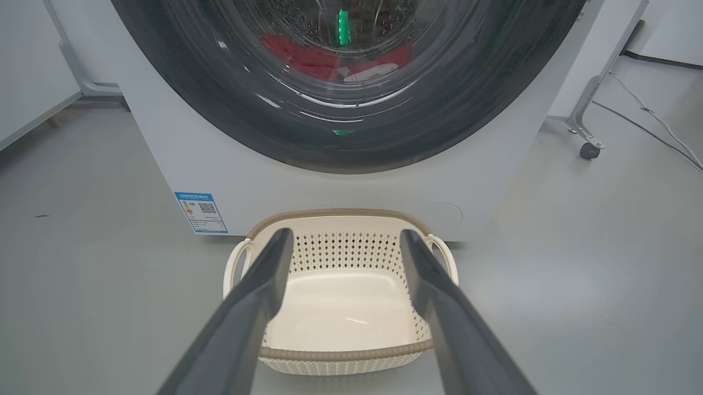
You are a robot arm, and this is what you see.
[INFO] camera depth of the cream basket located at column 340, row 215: 45.2 centimetres
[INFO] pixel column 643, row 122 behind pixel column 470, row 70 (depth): 87.3 centimetres
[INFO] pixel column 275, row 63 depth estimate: 33.5 centimetres
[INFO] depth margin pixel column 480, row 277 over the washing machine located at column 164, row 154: 12.7 centimetres
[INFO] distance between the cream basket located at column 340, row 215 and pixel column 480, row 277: 31.7 centimetres
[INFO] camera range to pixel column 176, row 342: 41.9 centimetres
